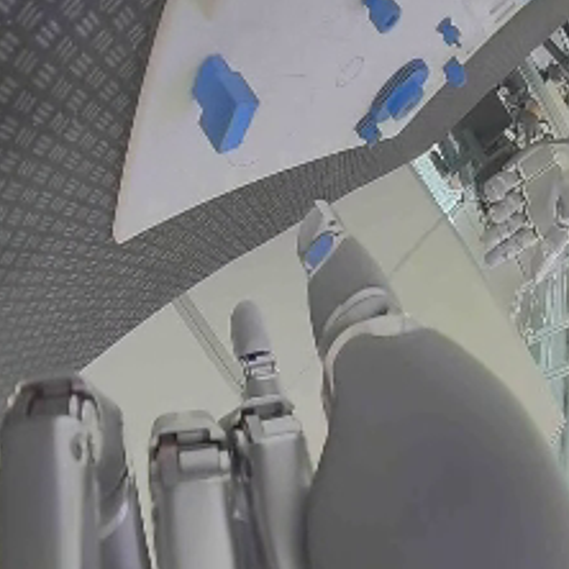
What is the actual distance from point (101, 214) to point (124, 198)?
13mm

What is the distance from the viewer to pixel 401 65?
0.258 metres

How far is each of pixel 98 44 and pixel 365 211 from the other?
132.6 cm

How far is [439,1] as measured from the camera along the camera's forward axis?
0.196 meters

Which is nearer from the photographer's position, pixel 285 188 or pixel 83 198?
pixel 83 198

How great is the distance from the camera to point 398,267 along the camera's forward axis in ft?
4.324

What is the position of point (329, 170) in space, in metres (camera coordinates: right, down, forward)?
(0.049, -0.106, 0.394)

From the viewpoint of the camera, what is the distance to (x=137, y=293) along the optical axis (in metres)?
0.264

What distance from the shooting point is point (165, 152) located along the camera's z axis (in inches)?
6.26

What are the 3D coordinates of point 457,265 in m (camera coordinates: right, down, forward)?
(0.699, -0.083, 1.309)

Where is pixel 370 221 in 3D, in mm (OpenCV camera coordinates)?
(332, -204, 1347)

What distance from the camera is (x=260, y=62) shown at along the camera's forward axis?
15.1 centimetres

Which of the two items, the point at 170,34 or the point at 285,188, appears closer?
the point at 170,34

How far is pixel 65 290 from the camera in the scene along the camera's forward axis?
7.12 inches

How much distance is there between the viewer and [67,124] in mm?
110

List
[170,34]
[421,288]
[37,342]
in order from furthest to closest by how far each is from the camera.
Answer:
[421,288] → [37,342] → [170,34]

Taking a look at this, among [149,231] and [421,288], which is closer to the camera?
[149,231]

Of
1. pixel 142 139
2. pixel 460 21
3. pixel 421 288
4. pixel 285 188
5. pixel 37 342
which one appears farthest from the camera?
pixel 421 288

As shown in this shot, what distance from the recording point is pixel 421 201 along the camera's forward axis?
1391 mm

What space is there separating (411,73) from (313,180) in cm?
14.7

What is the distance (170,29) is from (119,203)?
0.256ft

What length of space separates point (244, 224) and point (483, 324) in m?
1.231

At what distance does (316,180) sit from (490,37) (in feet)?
0.832
